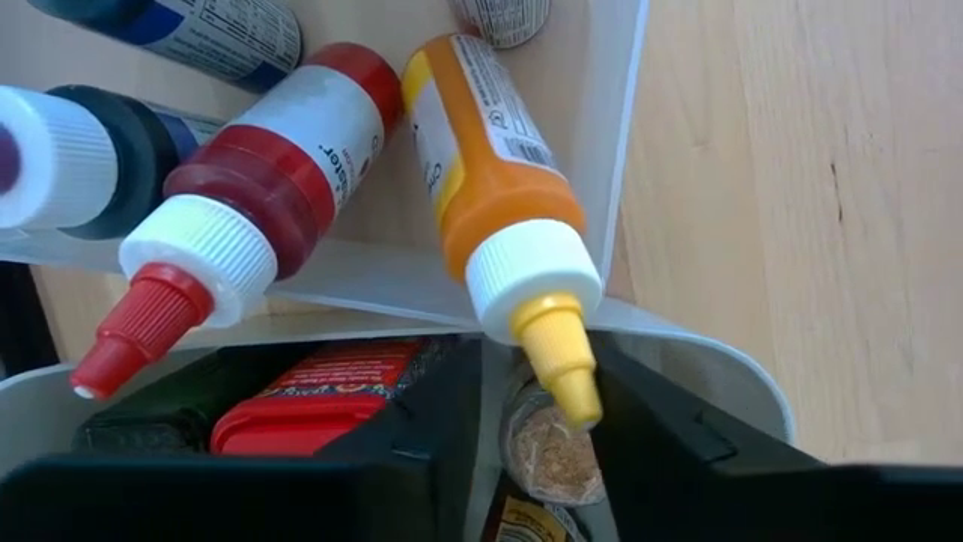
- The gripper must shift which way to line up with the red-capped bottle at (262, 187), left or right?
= left
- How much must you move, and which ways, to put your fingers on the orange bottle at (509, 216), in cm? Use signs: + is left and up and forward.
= 0.5, 3.3, -0.1
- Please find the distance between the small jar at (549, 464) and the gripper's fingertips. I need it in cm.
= 3.7
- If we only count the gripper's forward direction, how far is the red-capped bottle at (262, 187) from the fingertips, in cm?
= 0.9
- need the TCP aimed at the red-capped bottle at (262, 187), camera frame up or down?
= up
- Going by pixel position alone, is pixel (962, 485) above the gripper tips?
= no
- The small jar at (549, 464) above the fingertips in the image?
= no
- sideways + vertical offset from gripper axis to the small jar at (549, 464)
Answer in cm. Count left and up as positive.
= -0.7, -3.6
